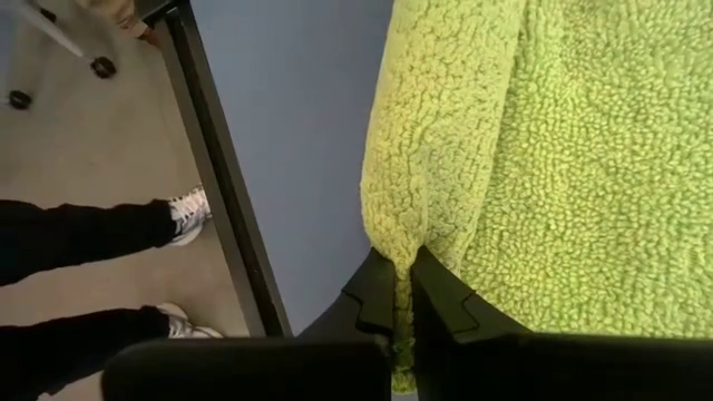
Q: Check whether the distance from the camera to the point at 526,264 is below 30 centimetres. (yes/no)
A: Yes.
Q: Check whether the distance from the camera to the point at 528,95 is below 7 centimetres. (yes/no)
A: No.
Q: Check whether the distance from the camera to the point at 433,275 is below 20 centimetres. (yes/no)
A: Yes.
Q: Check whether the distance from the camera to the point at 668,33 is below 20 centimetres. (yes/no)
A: Yes.
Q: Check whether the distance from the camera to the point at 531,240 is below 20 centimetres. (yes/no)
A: Yes.
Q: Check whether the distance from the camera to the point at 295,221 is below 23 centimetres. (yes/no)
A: Yes.
